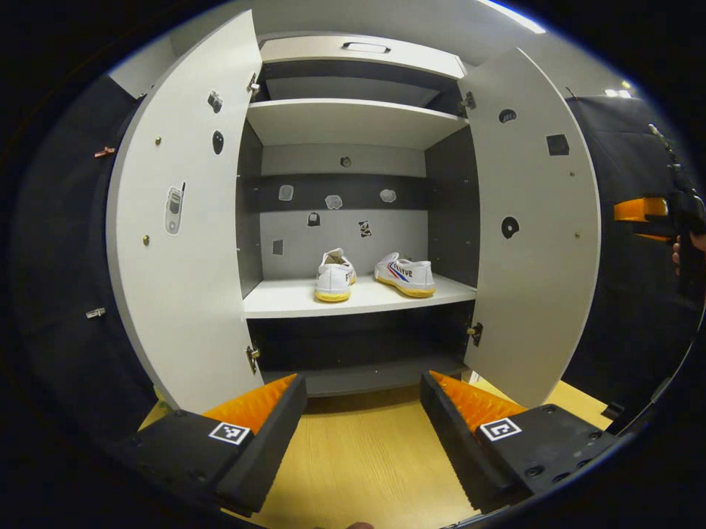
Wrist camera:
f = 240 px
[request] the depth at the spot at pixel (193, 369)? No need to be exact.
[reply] By my estimate, the spot at pixel (193, 369) is 177 mm from the camera.
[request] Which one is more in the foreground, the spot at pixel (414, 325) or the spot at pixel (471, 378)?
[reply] The spot at pixel (414, 325) and the spot at pixel (471, 378) differ in depth, and the closer of them is the spot at pixel (471, 378).
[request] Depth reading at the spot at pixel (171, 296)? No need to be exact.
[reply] The range from the camera to the spot at pixel (171, 296) is 166 mm.
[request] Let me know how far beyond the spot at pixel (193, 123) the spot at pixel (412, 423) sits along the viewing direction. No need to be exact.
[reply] The camera's distance to the spot at pixel (412, 423) is greater than its distance to the spot at pixel (193, 123) by 229 mm.
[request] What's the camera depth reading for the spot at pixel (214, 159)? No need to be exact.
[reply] The depth of the spot at pixel (214, 159) is 241 mm.
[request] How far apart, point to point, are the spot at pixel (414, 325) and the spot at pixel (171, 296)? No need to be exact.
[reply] The direct distance between the spot at pixel (414, 325) and the spot at pixel (171, 296) works out to 635 mm.
